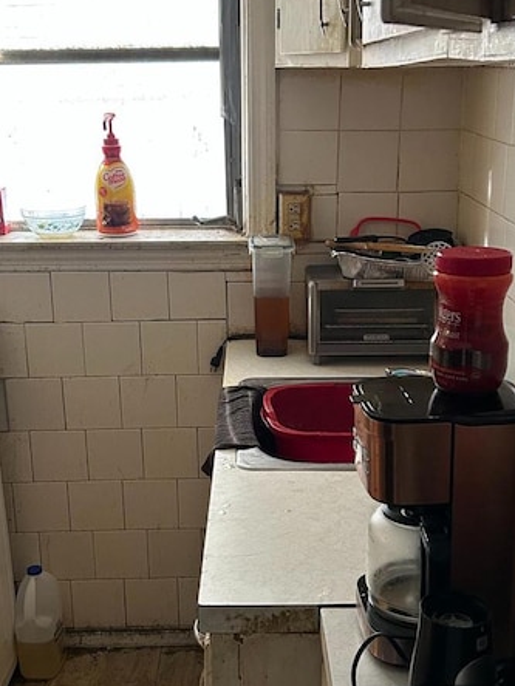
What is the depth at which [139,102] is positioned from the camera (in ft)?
8.70

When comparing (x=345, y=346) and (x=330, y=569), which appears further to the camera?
(x=345, y=346)

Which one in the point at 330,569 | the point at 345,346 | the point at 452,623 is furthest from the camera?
the point at 345,346

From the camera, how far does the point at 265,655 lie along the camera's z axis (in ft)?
4.52

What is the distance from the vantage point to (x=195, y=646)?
111 inches

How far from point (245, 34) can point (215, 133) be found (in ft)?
0.98

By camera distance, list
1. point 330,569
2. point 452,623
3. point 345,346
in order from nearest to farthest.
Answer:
point 452,623
point 330,569
point 345,346

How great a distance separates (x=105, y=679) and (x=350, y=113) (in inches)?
66.8

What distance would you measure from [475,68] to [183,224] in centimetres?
88

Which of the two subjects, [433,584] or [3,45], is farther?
[3,45]

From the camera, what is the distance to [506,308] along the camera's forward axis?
167 cm

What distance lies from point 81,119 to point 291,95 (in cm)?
59

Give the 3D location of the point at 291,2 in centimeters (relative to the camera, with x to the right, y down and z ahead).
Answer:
(8, -78, 221)

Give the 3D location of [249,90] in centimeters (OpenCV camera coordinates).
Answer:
(-2, -65, 249)

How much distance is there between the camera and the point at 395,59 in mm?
1543

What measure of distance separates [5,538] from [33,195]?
0.96 meters

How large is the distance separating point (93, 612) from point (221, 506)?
132 centimetres

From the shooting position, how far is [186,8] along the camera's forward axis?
259 centimetres

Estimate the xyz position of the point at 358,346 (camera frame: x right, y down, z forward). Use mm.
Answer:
(249, 10, 2373)

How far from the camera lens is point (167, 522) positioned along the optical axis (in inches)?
108

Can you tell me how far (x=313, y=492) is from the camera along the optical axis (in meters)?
1.74

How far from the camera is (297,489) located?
5.74 feet

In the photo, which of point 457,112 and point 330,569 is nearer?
point 330,569
